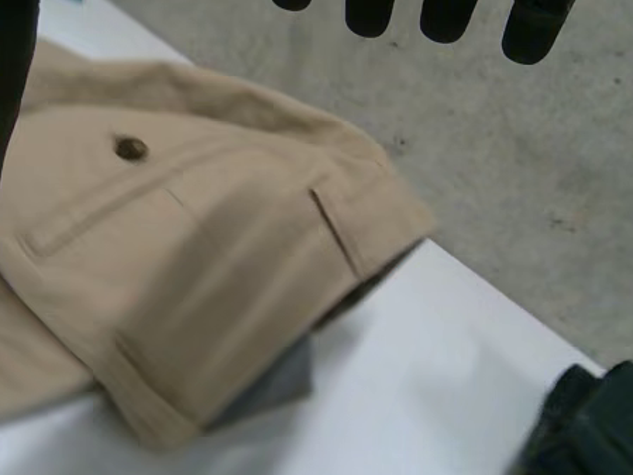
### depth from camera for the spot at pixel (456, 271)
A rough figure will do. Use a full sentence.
In this image, the depth of the spot at pixel (456, 271) is roughly 26 inches.

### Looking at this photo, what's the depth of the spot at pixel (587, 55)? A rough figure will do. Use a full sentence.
The depth at the spot at pixel (587, 55) is 23 inches.

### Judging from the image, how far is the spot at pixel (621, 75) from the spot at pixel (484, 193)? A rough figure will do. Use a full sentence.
Measured point to point, the spot at pixel (621, 75) and the spot at pixel (484, 193) are 7 inches apart.

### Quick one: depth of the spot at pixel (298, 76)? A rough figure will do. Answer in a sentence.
The distance between the camera and the spot at pixel (298, 76) comes out to 28 inches.

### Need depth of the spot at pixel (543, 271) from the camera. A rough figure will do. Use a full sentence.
The distance from the camera to the spot at pixel (543, 271) is 27 inches.

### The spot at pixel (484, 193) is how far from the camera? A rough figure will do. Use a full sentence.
Judging by eye, the spot at pixel (484, 193) is 27 inches from the camera.

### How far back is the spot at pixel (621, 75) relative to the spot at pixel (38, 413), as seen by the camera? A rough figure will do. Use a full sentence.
The camera's distance to the spot at pixel (621, 75) is greater than its distance to the spot at pixel (38, 413) by 14 inches.

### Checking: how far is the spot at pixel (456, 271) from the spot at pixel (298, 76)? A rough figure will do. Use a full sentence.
The distance from the spot at pixel (456, 271) to the spot at pixel (298, 76) is 12 inches.

